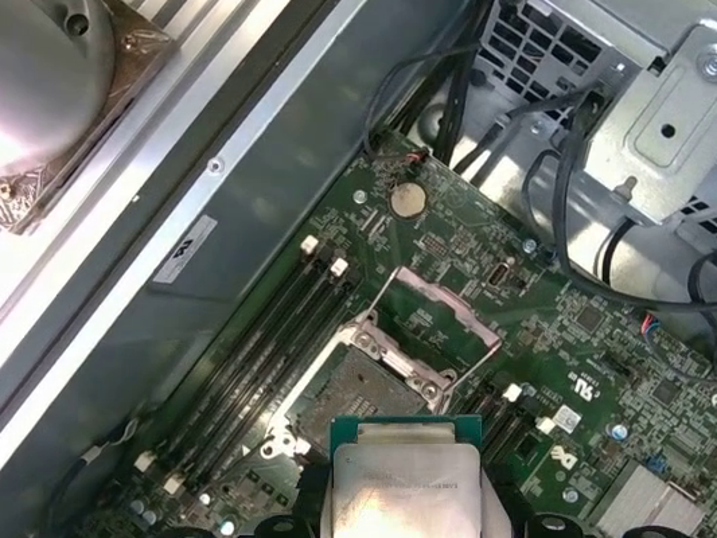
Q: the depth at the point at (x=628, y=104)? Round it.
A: 22 cm.
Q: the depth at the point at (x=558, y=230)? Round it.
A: 26 cm.
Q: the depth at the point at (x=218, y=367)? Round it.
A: 30 cm.
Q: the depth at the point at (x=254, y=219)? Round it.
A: 24 cm.
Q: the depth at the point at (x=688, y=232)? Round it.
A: 32 cm.
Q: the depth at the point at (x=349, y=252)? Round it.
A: 31 cm.
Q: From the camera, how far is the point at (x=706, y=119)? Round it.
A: 22 cm.
